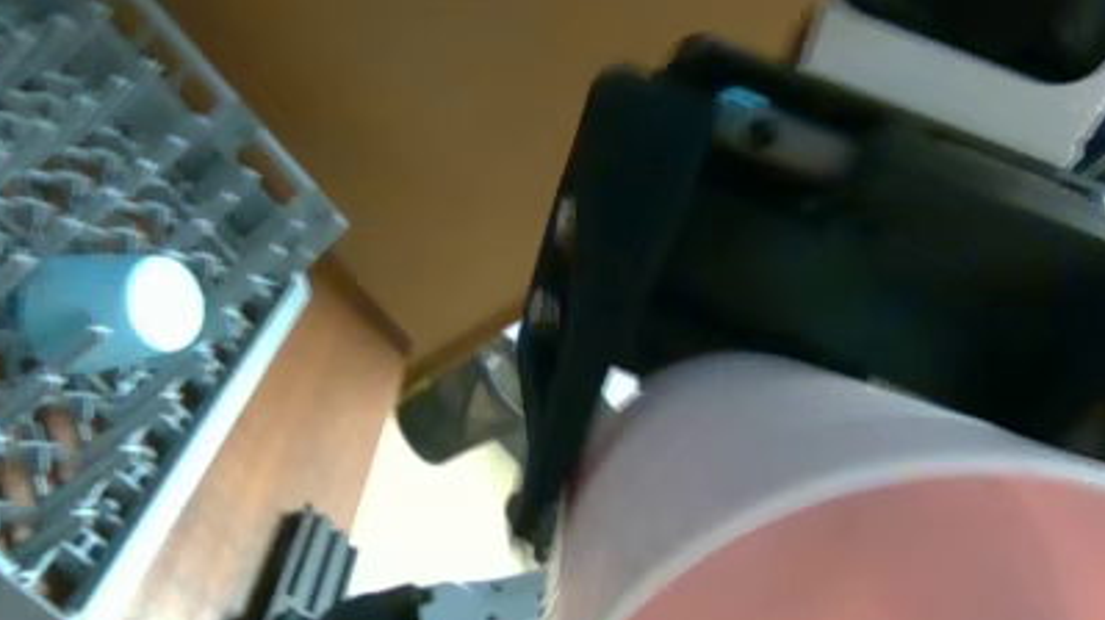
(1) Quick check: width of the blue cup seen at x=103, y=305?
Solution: 6.9 cm
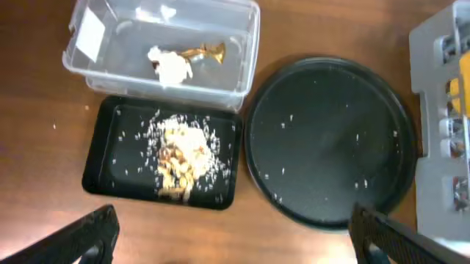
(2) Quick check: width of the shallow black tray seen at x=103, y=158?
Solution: 19.4 cm
